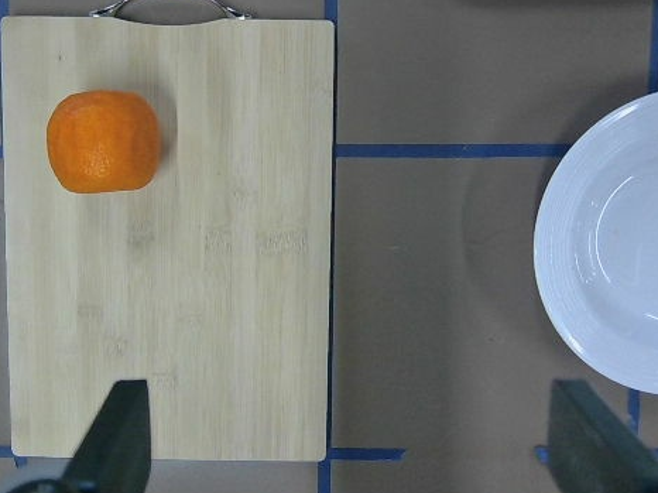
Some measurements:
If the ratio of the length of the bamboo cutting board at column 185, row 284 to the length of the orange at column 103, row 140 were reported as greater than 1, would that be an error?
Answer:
No.
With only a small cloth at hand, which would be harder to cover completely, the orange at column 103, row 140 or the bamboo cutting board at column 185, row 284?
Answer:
The bamboo cutting board.
